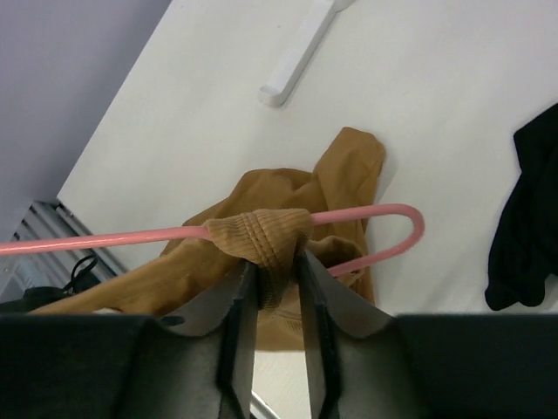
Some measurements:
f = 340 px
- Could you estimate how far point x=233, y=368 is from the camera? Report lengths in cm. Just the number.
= 6.8
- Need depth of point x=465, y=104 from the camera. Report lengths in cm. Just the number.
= 37.5
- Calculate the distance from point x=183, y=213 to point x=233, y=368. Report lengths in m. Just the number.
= 0.451
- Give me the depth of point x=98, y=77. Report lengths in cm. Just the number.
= 62.3
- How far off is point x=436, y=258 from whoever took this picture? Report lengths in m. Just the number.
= 0.353
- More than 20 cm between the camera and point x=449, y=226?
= Yes.
